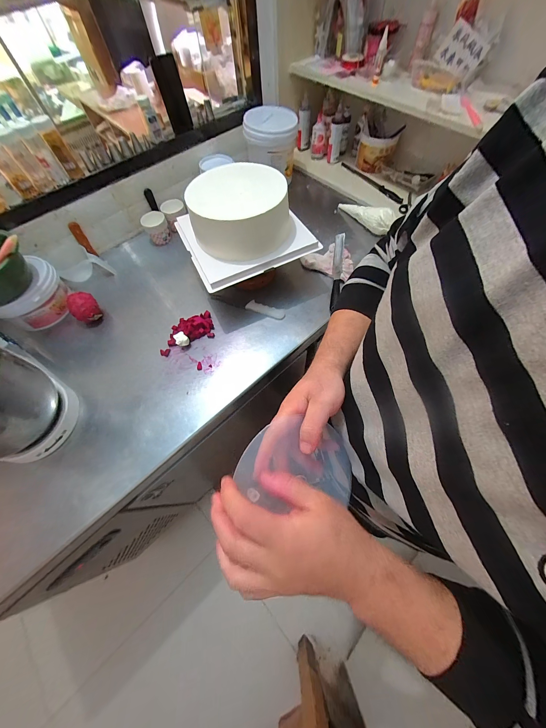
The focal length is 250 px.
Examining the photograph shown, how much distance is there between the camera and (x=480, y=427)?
16.7 centimetres

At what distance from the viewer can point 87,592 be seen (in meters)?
1.093

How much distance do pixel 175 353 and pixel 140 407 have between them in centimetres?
16.6

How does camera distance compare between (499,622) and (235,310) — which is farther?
(235,310)

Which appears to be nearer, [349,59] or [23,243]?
[23,243]

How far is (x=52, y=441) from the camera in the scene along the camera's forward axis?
0.573 metres

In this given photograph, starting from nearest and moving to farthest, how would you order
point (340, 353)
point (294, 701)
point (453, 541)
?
point (453, 541) < point (340, 353) < point (294, 701)

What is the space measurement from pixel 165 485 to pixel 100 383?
327mm

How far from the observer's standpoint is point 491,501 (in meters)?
0.157

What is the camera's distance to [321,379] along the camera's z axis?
0.944 ft

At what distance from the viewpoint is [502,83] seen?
703 mm

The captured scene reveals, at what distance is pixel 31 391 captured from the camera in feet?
1.737

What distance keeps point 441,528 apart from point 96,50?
8.427ft

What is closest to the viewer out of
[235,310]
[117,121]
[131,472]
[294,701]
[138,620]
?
[131,472]

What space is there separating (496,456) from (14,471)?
88.1 centimetres

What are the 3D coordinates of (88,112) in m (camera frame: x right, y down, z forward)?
(-1.180, -1.611, 1.587)

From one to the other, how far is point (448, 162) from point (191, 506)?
1.656 metres

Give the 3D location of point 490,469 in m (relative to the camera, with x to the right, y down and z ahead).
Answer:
(0.140, 0.068, 0.160)

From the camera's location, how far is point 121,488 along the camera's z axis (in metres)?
0.549

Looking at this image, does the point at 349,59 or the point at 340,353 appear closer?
the point at 340,353

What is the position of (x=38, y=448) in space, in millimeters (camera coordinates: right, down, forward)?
(-528, 191, 558)

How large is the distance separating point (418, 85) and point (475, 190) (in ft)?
3.261

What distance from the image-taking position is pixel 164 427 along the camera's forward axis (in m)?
0.604
